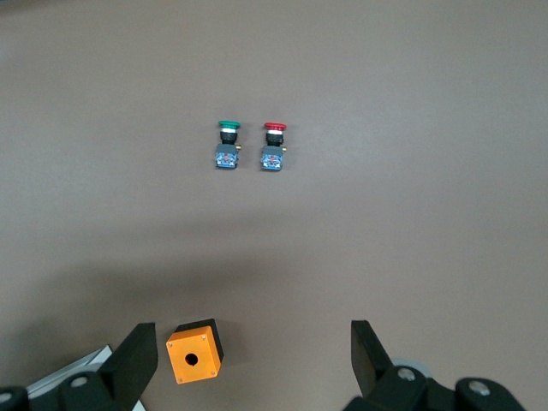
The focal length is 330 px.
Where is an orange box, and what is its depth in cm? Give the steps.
Position in the image: (195, 351)
Endpoints: (188, 324), (201, 380)
Size in pixels = √((201 - 188)² + (380 - 324)²) = 57 px
True size ≈ 9.7 cm
Distance from the camera = focal length · true size / size in pixels = 330 · 9.7 / 57 = 56.2 cm
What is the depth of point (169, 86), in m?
0.574
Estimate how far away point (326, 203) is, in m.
0.587
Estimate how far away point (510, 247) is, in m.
0.580
